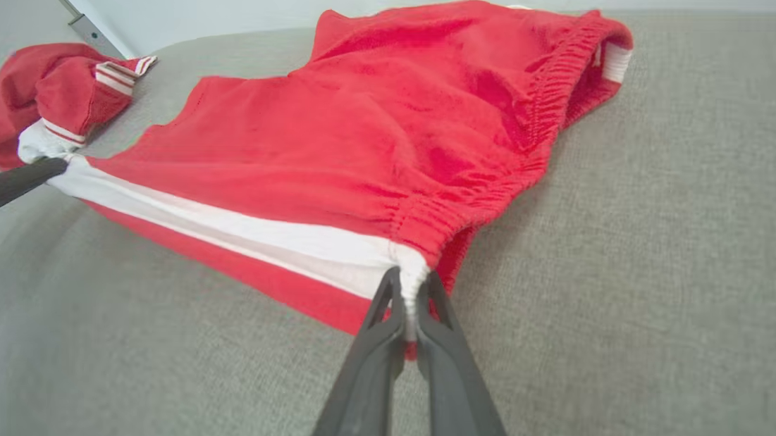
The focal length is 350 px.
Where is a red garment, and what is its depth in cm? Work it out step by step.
Location: (442, 137)
Opposite edges: (192, 257), (619, 24)
Span in the image = sqrt((619 - 192)^2 + (257 - 24)^2) = 486 px
True span ≈ 23.8 cm
Distance = focal length * true span / span in the image = 350 * 23.8 / 486 = 17.1 cm
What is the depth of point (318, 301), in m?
0.144
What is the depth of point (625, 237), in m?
0.136
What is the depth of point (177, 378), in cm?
16.0
